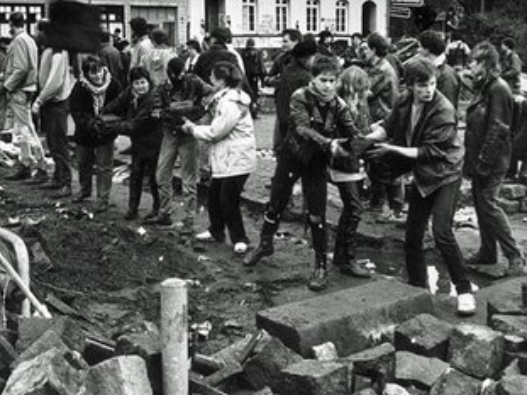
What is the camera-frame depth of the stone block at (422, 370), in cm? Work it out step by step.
Opposite edges: (395, 355), (449, 367)
Real span across the line of sight ≈ 32.6 cm
Apparent span = √((449 − 395)² + (367 − 355)²) = 55 px
Focal length ≈ 800 px
Depth = focal length × real span / apparent span = 800 × 32.6 / 55 = 474.2 cm
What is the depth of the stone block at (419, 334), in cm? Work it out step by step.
Opposite edges: (395, 328), (449, 340)
Real span across the line of sight ≈ 34.6 cm
Apparent span = √((449 − 395)² + (340 − 328)²) = 55 px
Depth = focal length × real span / apparent span = 800 × 34.6 / 55 = 503.3 cm
